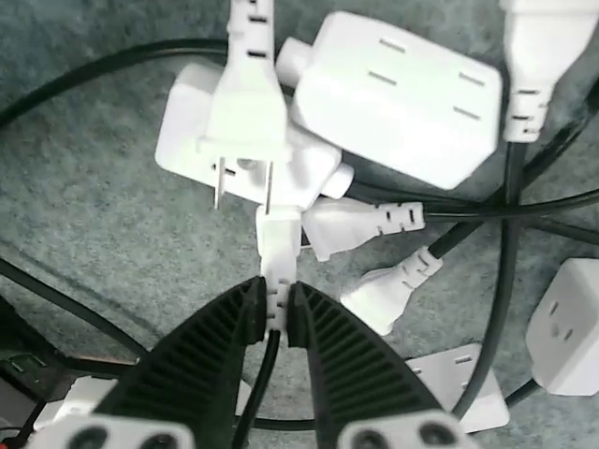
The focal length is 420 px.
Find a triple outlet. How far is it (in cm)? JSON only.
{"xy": [403, 93], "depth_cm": 10.2}
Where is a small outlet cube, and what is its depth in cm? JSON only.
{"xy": [565, 328], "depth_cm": 14.8}
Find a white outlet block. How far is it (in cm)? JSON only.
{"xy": [179, 130], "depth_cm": 11.6}
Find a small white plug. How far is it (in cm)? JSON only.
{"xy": [279, 239], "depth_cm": 12.9}
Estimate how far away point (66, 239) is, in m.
0.17
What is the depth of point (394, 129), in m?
0.10
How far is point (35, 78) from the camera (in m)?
0.13
